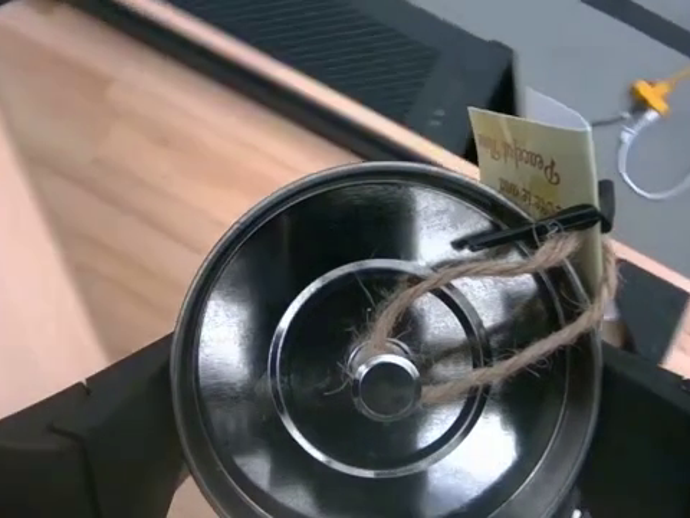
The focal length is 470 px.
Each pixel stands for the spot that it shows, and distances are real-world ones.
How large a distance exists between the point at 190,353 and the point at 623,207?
4.738ft

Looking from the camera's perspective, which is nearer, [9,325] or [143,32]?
[9,325]

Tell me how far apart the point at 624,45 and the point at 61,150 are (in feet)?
4.95

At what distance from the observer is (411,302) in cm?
7.9

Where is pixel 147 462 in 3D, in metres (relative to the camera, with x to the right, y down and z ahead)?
(-0.032, 0.033, 0.074)

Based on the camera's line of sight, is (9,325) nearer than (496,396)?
No

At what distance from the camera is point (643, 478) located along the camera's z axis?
0.07 m

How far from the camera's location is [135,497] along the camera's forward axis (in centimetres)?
7.1

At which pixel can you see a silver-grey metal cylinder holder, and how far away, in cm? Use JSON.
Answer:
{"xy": [375, 363], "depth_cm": 7.6}

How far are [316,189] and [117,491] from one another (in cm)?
5.6

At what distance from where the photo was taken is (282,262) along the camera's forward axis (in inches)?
3.19

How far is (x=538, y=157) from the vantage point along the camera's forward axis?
8.9 centimetres

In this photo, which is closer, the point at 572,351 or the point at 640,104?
the point at 572,351

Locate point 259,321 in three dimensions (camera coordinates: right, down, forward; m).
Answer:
(-0.015, 0.011, 0.081)

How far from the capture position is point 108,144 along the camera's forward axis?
37.7cm

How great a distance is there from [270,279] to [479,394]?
0.136 feet

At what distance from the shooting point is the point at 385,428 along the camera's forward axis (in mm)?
80

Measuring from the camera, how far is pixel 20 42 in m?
0.38
